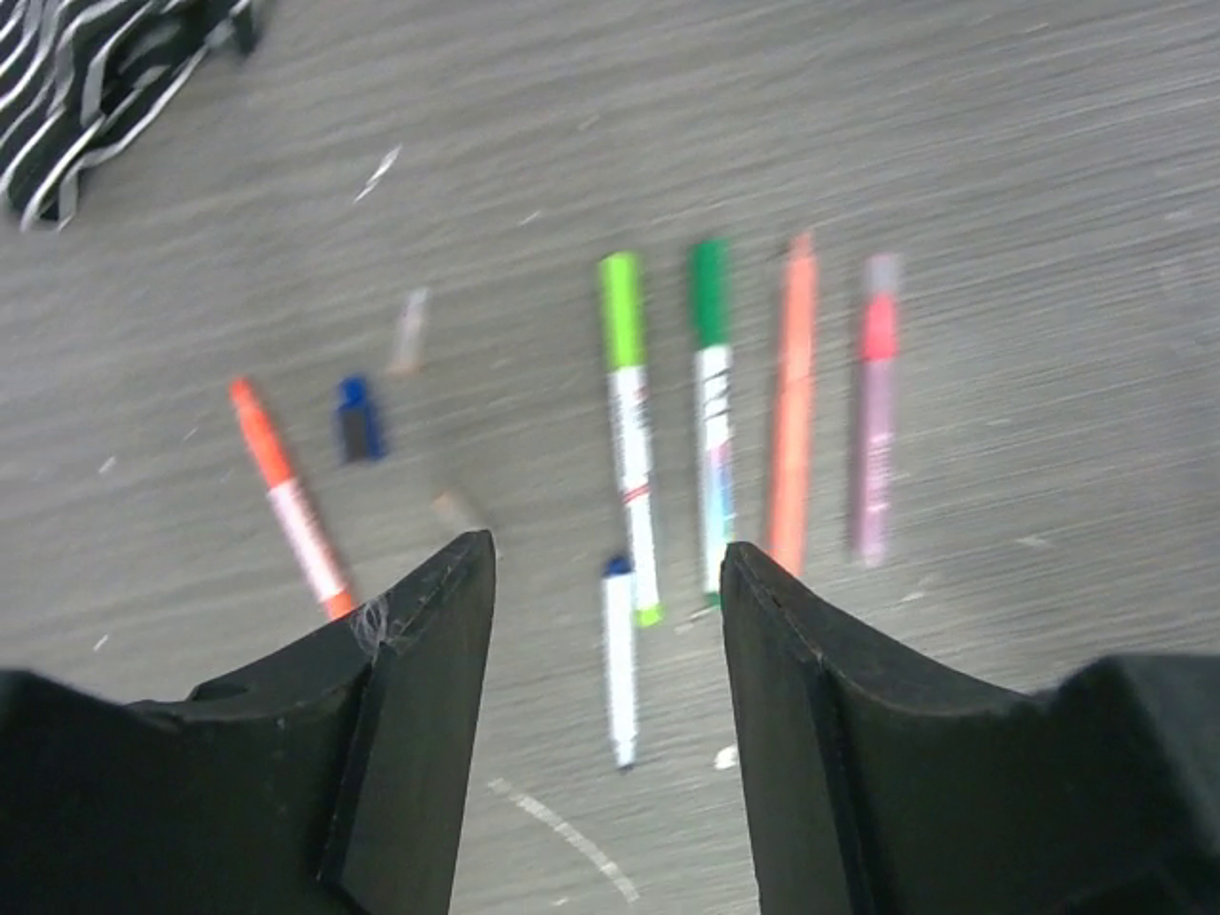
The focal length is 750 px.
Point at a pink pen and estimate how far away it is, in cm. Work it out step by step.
Location: (879, 342)
Edges: (870, 565), (882, 256)
Span in the image = sqrt((882 - 870)^2 + (565 - 256)^2) = 309 px
Physical span: about 12.1 cm
Depth = focal length * physical span / span in the image = 750 * 12.1 / 309 = 29.4 cm
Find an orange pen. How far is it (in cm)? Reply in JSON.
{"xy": [286, 494], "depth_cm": 29.1}
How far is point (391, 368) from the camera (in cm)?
29.2
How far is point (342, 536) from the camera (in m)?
0.297
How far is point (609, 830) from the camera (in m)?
0.306
